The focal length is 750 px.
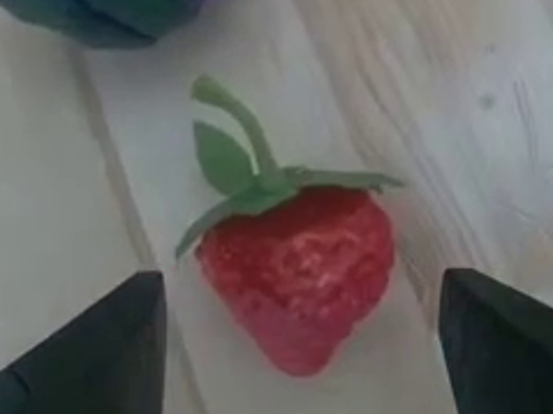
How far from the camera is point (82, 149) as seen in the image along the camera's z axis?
151 mm

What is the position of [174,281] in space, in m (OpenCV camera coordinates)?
(-0.020, 0.014, 0.146)

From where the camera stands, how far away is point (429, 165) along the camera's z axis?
145 millimetres

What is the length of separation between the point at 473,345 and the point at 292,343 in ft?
0.122

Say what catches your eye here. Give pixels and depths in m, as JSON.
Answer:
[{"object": "strawberry", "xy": [295, 274], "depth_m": 0.116}]

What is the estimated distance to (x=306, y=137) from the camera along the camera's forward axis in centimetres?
14.7

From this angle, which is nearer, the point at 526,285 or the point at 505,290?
the point at 505,290

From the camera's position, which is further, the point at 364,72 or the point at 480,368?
the point at 364,72

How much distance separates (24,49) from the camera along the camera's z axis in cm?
15.4

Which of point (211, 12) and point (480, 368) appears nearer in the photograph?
point (480, 368)

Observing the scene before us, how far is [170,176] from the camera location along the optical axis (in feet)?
0.487

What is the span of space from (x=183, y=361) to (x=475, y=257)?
58 mm

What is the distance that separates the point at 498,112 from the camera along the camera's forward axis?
145mm

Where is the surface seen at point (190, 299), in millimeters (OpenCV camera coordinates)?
(-17, 18, 146)

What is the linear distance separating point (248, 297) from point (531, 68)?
0.234ft

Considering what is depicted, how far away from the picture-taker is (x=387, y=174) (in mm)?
143

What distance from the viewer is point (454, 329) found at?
0.102 m

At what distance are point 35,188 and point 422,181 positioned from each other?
0.252 ft
